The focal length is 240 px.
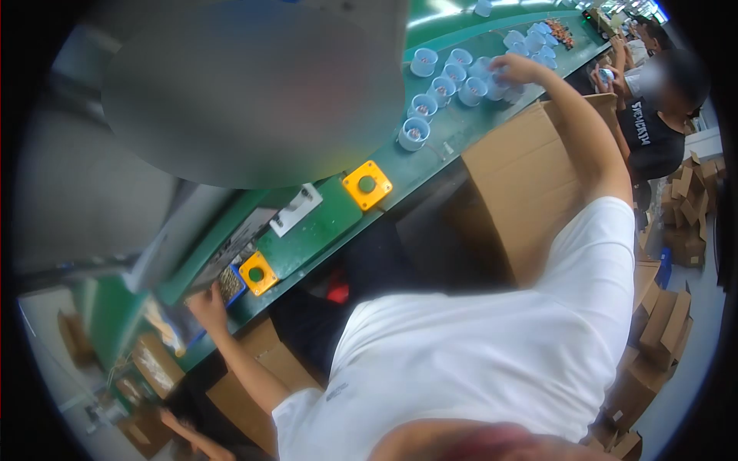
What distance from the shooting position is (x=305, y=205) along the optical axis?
38.3 cm

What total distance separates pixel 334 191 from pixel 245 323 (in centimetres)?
37.7

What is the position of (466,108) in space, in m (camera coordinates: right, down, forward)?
(0.210, -0.284, 0.458)

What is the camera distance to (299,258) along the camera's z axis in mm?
395

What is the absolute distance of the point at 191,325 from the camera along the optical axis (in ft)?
1.449

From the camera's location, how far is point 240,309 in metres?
0.463

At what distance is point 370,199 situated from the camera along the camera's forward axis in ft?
1.311

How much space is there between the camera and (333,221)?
0.392 meters

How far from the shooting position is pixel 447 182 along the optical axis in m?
1.238

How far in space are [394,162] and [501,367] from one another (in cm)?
39.0

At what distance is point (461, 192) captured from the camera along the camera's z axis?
1173 millimetres

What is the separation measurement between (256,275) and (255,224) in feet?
1.028

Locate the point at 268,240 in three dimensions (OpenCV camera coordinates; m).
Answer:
(-0.189, 0.014, 0.394)

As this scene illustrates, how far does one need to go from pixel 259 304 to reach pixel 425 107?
54.7cm

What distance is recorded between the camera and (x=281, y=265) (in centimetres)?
39.8

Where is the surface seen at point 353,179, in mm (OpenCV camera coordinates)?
(-35, -92, 395)

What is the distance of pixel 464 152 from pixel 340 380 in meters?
0.481
